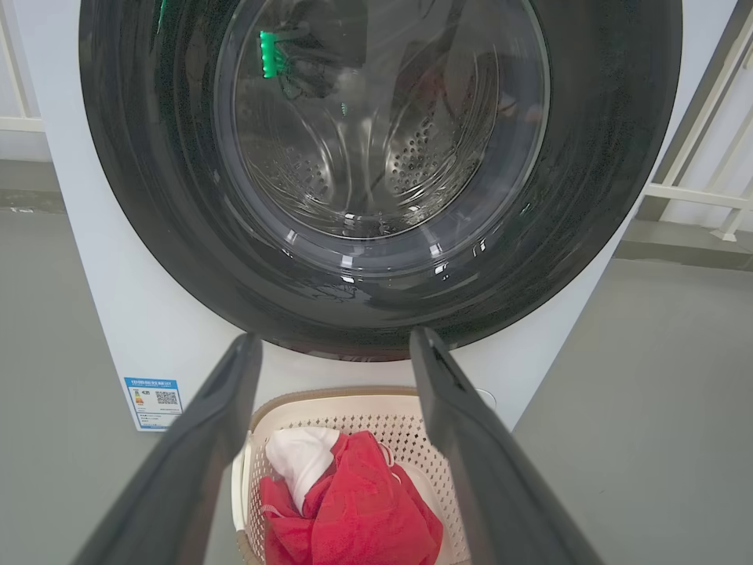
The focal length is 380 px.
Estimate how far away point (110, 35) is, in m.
0.257
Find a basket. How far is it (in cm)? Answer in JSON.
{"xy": [387, 413], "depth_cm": 51.2}
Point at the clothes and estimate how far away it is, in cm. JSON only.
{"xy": [355, 519], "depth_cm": 35.6}
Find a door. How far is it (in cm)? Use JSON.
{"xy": [379, 298], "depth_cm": 40.7}
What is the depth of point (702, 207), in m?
1.152
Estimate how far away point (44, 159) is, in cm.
96.0
